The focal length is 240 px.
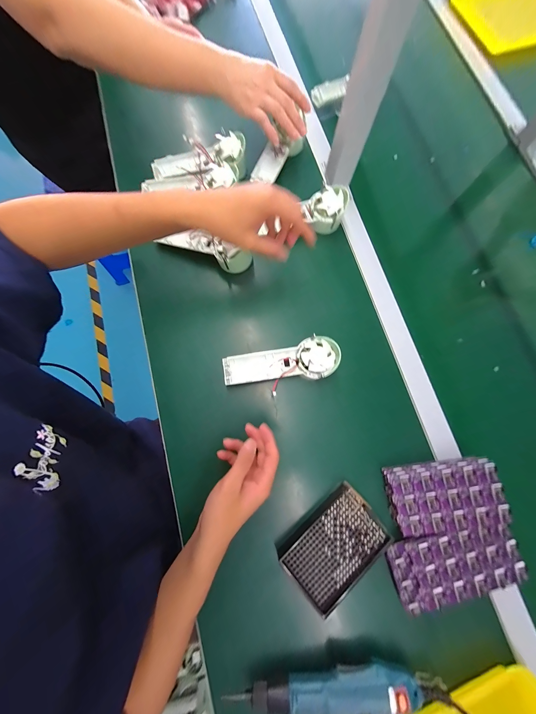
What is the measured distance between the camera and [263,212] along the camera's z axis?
0.911 feet

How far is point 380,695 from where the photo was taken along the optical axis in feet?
0.92

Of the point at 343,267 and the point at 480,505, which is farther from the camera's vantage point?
the point at 343,267

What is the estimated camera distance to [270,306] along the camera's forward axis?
0.53m

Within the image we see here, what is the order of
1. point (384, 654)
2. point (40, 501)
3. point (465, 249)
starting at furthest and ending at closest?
point (465, 249), point (384, 654), point (40, 501)

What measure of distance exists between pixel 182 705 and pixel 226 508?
897 millimetres

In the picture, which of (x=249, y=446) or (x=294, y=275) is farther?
(x=294, y=275)

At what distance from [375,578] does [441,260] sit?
1171mm

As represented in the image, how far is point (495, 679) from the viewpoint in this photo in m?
0.29

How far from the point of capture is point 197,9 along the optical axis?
0.56 meters

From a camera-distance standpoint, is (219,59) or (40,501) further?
(219,59)

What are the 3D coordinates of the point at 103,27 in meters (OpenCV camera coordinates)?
(-0.215, -0.432, 0.313)

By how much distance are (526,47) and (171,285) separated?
91.3 cm

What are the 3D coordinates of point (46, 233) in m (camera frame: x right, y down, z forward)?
(-0.253, -0.140, 0.272)

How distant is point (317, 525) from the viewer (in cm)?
33.5

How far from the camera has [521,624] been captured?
57.0cm

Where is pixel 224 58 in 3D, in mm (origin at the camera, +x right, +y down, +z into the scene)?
(-65, -449, 358)

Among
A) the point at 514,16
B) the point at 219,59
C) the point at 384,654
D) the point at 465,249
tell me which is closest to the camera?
the point at 384,654

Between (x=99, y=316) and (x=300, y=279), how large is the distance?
1107 millimetres

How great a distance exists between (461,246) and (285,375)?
1090 mm

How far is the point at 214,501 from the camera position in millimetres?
282

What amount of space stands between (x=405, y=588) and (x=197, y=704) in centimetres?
83.1

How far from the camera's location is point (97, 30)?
317mm
